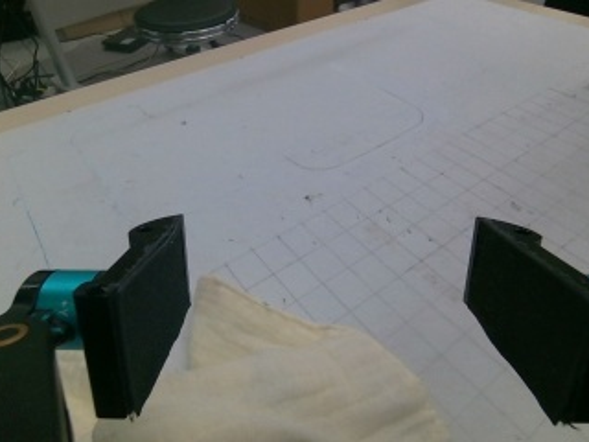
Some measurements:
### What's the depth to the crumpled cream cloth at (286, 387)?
18.7 cm.

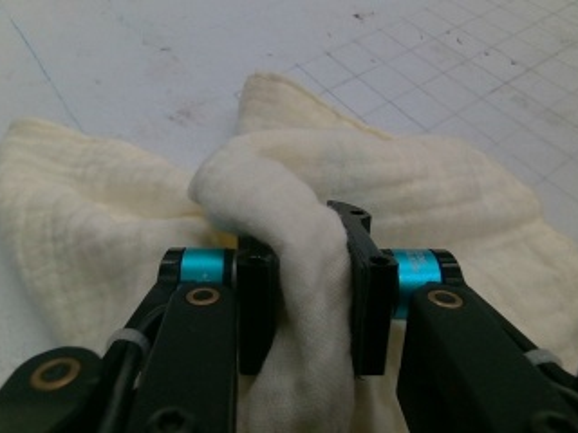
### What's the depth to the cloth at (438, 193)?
13.8 cm.

